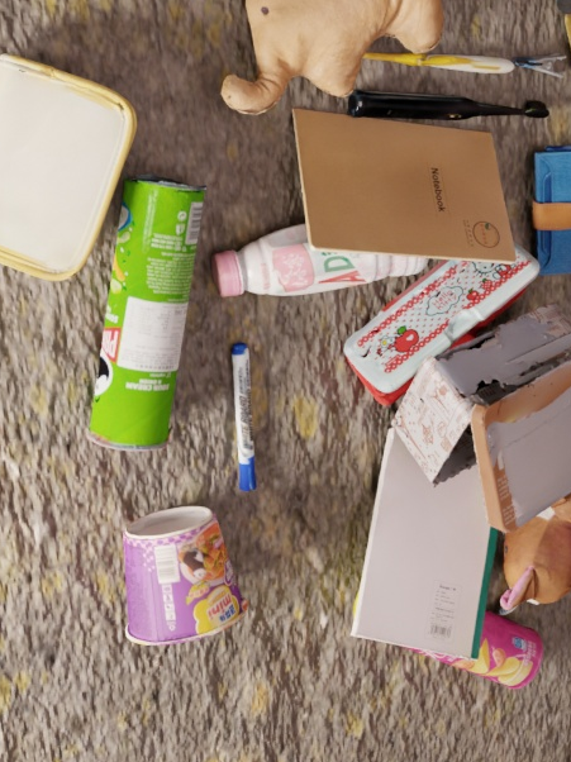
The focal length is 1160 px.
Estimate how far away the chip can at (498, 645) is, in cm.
123.3
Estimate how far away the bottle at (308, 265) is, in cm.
107.6
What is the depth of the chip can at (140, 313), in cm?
101.1
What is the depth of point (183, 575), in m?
1.017
